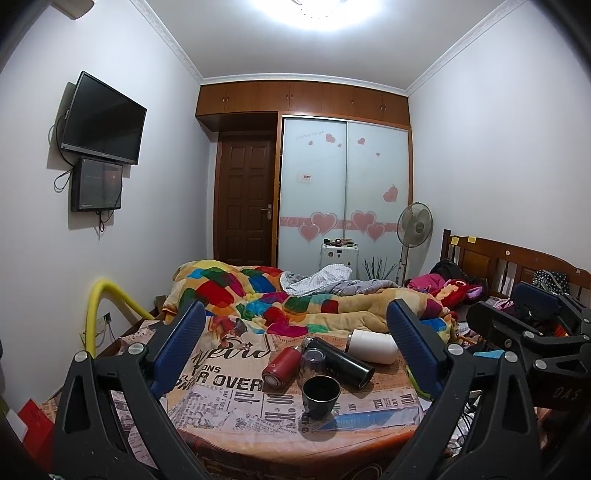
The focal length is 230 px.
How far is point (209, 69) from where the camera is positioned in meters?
1.91

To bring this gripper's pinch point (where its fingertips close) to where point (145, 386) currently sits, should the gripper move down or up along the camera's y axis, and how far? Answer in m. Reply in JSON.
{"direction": "down", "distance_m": 0.017}

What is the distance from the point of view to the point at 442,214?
1758mm

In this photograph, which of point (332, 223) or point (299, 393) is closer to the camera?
point (299, 393)

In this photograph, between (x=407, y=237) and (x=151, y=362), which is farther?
(x=407, y=237)

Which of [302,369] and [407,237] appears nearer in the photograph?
[302,369]

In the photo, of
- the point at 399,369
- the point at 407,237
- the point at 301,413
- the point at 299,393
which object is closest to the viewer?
the point at 301,413

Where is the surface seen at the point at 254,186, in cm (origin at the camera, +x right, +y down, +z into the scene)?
(-55.4, -69.5, 297.0)

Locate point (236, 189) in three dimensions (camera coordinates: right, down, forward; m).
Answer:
(-0.808, -0.654, 2.981)

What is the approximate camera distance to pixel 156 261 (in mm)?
1750

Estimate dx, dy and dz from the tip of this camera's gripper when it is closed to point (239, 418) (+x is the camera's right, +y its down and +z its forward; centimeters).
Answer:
(-11.4, 33.5, 21.6)

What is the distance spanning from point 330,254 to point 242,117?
6.162 ft

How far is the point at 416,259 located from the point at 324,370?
7.157ft

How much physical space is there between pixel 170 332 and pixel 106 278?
1539 mm

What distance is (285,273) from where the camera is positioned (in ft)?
4.56

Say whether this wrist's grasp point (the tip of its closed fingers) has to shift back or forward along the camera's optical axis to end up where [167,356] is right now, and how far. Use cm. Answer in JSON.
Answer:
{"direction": "back", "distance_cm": 5.4}

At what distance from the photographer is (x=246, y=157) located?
2927 millimetres

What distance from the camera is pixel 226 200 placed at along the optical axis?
299.9 centimetres

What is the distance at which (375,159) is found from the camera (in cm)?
232.4

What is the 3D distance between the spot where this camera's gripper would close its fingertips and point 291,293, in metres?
1.11

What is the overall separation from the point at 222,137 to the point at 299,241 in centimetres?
186.5

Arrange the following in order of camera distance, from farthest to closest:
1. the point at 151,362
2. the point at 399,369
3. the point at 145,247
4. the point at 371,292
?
the point at 145,247 → the point at 371,292 → the point at 399,369 → the point at 151,362

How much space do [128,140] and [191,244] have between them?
63.11 inches

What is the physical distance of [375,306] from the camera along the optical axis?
36.39 inches

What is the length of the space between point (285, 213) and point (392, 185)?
4.081ft

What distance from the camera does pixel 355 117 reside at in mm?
2240

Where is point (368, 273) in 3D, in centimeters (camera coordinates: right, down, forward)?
(82.3, 40.2, 244.4)
